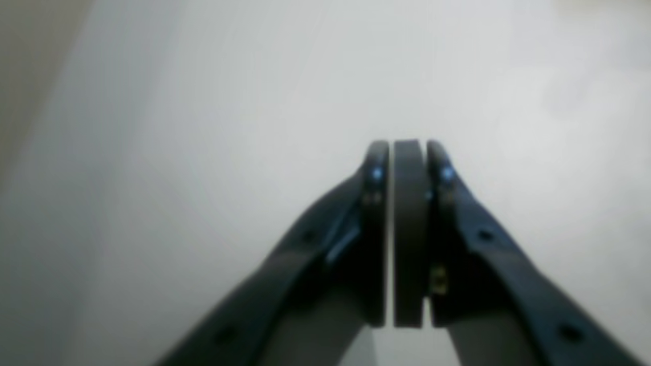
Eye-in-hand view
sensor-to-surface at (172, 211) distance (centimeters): 24
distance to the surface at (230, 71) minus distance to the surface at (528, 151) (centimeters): 6
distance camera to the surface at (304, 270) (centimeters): 8
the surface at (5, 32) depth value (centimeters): 30
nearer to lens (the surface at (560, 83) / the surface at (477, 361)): surface at (477, 361)
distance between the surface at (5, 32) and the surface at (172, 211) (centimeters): 16
